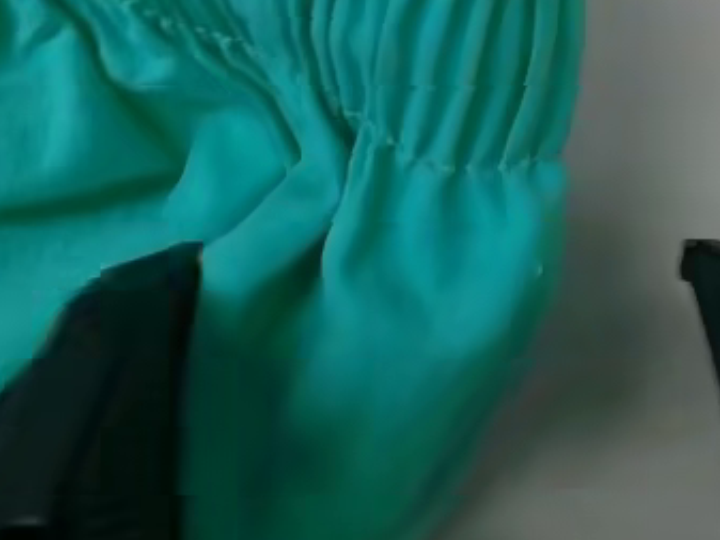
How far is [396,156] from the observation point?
0.090 meters

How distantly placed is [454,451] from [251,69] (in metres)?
0.050

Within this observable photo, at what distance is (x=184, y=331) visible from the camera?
0.085 meters

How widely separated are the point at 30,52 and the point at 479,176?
62 millimetres

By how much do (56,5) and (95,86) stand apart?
1.3cm

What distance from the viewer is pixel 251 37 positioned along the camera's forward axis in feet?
0.323

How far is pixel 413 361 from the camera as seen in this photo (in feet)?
0.286

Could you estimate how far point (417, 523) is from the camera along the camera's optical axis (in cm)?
9.5

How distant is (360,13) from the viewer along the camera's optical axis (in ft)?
0.286

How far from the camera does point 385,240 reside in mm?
89

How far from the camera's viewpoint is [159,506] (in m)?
0.081

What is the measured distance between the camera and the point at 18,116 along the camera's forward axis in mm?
109

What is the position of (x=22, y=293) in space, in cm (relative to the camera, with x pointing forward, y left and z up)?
(10.8, 4.2, -0.3)

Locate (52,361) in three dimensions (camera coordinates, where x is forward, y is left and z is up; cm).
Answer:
(7.3, 2.6, -0.8)

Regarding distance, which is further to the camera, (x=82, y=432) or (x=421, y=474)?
(x=421, y=474)

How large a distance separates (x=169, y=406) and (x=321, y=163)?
3.1 centimetres

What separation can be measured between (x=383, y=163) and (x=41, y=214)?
0.158 feet

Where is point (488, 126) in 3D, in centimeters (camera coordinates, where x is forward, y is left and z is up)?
(8.8, -1.3, 1.5)
